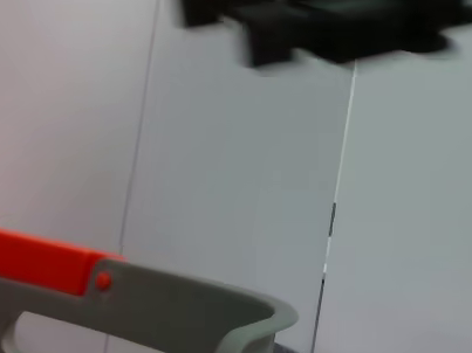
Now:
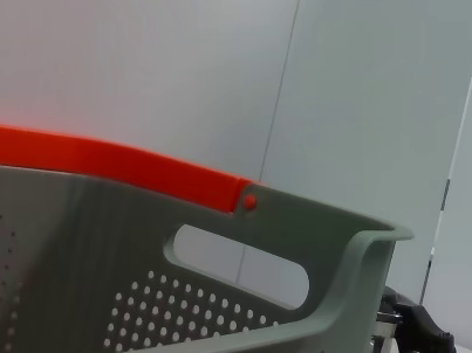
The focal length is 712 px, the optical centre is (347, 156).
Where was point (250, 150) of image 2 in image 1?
[109, 202]
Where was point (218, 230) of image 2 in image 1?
[67, 317]
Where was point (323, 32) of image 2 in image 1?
[186, 63]
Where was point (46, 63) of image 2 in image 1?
out of view
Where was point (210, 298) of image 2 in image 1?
out of view
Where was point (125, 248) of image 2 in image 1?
out of view
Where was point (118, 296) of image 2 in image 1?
out of view
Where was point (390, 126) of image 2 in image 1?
[269, 156]
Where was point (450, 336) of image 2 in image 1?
out of view
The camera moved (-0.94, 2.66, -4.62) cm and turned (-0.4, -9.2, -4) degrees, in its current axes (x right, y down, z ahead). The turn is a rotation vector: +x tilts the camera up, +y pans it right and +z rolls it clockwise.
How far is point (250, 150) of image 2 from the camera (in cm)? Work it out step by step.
In image 1: (109, 202)
Lens distortion: small
With the camera's turn undone = (109, 202) rotated by (0.4, 9.2, 4) degrees = (228, 183)
Disparity in y = 183 − 150 = 33 px
Pixels from centre = 183 − 156 = 27 px
Depth = (focal length × move down − pixels from centre × move ahead) / disparity = (712 × 2.66 − 27 × (-4.62)) / 33 = (1893.92 − (-124.74)) / 33 = 2018.66 / 33 = 61.2 cm
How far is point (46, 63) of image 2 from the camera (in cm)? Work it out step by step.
In image 1: out of view, so can't triangulate
Depth by eye ≈ 44.3 cm
